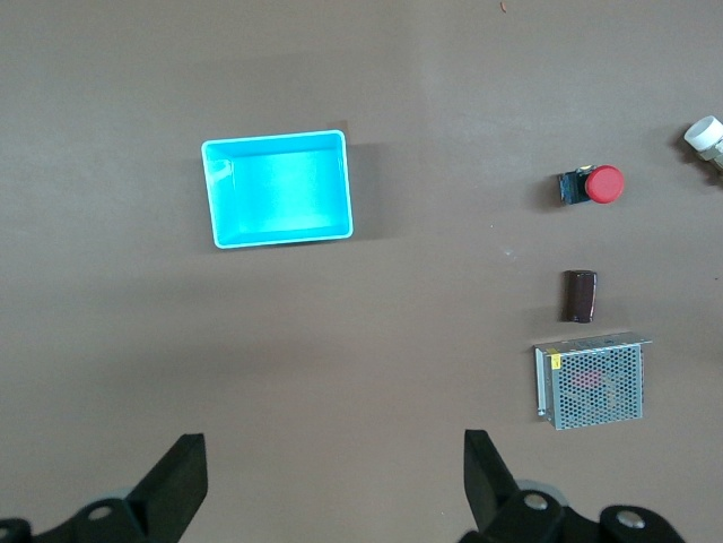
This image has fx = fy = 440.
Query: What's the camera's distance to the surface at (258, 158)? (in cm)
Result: ~50.8cm
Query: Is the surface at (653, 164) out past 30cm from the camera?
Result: yes
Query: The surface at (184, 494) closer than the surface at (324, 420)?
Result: yes
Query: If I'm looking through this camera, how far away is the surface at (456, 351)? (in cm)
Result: ~55.2cm
